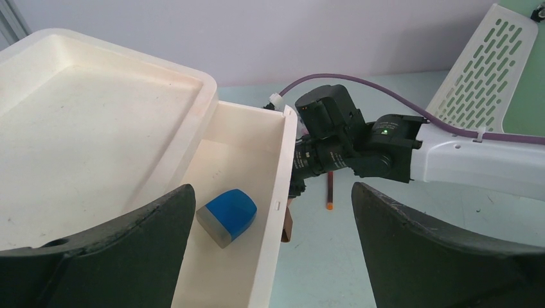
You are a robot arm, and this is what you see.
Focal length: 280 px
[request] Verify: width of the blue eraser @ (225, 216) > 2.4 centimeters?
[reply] Yes.
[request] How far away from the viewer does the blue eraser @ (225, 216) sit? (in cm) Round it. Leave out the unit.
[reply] 27
